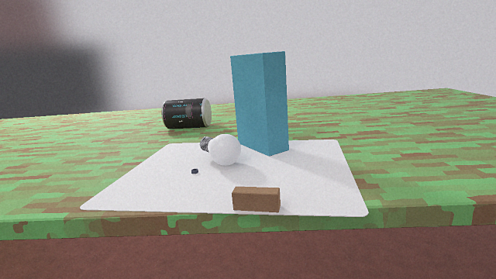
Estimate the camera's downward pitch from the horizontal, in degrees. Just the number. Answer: 17
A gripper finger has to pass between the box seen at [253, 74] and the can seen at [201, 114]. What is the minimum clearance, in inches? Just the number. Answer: 6
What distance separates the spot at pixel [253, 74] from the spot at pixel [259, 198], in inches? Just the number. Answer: 9
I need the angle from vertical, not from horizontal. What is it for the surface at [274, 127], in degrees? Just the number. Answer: 0
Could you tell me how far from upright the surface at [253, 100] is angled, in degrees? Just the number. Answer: 0
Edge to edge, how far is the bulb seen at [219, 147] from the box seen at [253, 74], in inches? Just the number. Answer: 2
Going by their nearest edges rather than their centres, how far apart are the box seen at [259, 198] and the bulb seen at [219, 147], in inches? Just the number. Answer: 4
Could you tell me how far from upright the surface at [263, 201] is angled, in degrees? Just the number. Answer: 0
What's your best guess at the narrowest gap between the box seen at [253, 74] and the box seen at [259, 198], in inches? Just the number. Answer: 6
